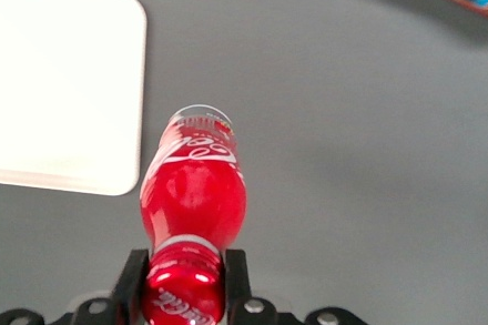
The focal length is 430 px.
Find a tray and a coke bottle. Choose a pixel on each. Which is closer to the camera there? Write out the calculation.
Tray: pixel (2, 82), depth ~ 56.7 cm
Coke bottle: pixel (193, 186), depth ~ 19.3 cm
Compare the depths: 19.3 < 56.7
Closer to the camera: coke bottle
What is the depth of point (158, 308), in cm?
13.7
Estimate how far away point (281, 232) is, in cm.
59.0
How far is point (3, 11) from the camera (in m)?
0.549
